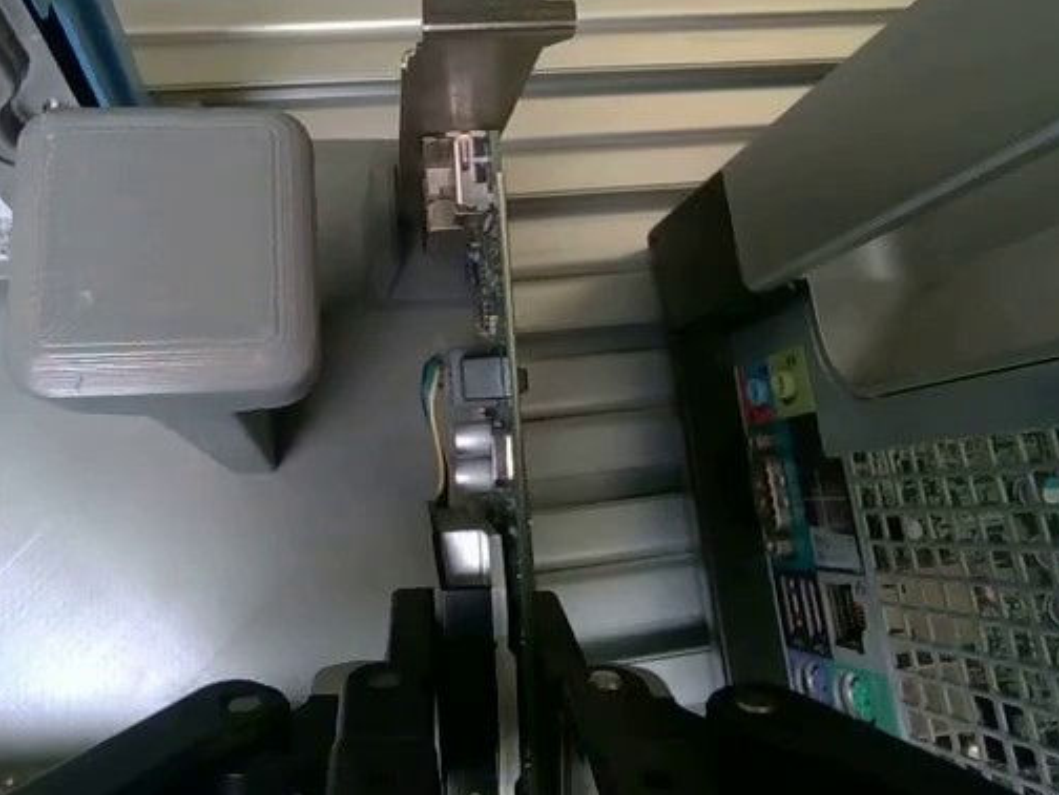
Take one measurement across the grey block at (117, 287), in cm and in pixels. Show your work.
Real size ≈ 2.8 cm
Edge pixels: (8, 285), (317, 292)
Apparent size = sqrt((317 - 8)^2 + (292 - 285)^2) = 309 px
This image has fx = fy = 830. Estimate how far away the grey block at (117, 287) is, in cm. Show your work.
Distance = focal length * real size / apparent size = 830 * 2.8 / 309 = 7.5 cm
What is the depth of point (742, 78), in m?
0.262
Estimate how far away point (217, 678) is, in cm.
19.4
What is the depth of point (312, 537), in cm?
20.5
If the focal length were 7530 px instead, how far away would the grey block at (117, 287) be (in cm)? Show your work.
Distance = focal length * real size / apparent size = 7530 * 2.8 / 309 = 68.2 cm
